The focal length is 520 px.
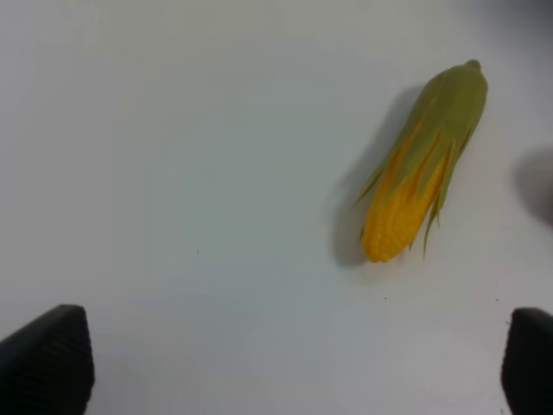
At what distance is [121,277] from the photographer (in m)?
0.300

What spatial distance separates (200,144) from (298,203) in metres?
0.073

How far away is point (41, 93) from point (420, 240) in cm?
26.2

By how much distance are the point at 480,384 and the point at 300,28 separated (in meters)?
0.261

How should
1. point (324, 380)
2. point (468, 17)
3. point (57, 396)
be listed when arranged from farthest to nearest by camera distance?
point (468, 17) → point (324, 380) → point (57, 396)

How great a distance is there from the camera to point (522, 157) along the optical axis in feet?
1.213

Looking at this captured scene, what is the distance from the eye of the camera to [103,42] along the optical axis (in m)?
0.359

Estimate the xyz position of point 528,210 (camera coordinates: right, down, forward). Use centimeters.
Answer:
(17.0, 0.4, 35.7)

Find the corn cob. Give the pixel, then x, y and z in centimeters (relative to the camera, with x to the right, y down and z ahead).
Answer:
[419,165], at (7.7, -2.0, 28.2)

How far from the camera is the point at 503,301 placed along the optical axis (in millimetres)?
331

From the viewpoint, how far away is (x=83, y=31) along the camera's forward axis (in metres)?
0.361

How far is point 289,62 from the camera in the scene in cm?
36.6

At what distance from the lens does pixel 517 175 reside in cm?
36.5

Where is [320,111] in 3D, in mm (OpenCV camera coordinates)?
(30, -62, 354)

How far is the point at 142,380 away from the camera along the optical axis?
281 mm

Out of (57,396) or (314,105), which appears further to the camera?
(314,105)

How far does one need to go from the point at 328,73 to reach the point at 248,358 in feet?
0.652
